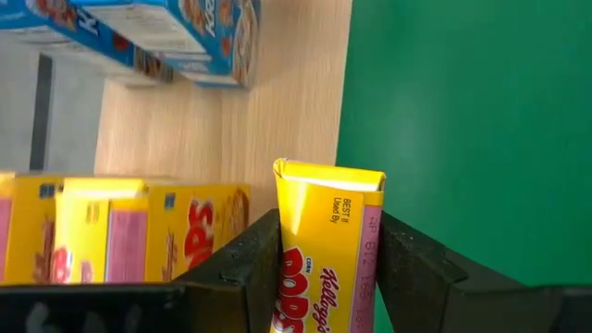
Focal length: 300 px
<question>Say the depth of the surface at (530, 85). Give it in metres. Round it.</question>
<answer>Close to 0.34 m.</answer>
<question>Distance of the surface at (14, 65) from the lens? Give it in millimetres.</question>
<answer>Roughly 1422 mm from the viewpoint.</answer>
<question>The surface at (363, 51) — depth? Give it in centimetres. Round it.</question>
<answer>It's about 37 cm away.</answer>
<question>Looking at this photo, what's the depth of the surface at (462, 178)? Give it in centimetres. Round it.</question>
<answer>It's roughly 35 cm from the lens.</answer>
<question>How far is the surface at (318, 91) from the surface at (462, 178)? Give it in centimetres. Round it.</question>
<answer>The distance is about 23 cm.</answer>
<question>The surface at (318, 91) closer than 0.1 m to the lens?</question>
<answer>no</answer>
